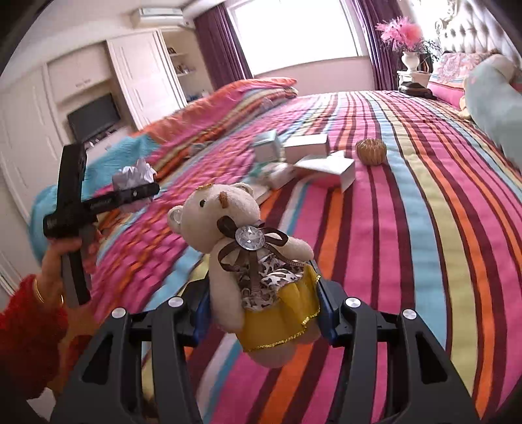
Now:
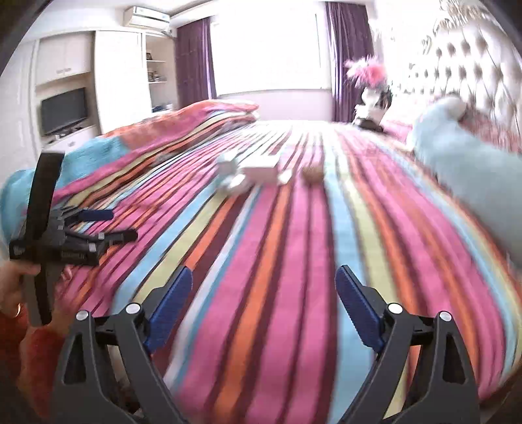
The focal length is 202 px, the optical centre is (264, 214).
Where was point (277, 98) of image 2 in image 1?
[314, 70]
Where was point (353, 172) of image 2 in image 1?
[416, 144]
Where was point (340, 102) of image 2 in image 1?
[380, 68]
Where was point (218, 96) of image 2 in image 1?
[253, 76]
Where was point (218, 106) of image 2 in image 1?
[253, 85]
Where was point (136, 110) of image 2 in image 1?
[170, 104]
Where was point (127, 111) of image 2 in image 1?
[161, 106]
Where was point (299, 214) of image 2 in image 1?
[363, 206]
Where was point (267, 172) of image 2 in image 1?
[317, 150]
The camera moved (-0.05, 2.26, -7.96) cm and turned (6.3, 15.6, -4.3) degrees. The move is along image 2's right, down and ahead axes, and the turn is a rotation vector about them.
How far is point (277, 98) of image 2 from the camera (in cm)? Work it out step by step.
Same point in image 1: (314, 70)
Lens distortion: too large to triangulate
Depth by eye ~ 253.8 cm
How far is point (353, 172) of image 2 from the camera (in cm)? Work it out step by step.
Same point in image 1: (416, 144)
Lens distortion: too large to triangulate
Depth by eye ~ 48.2 cm
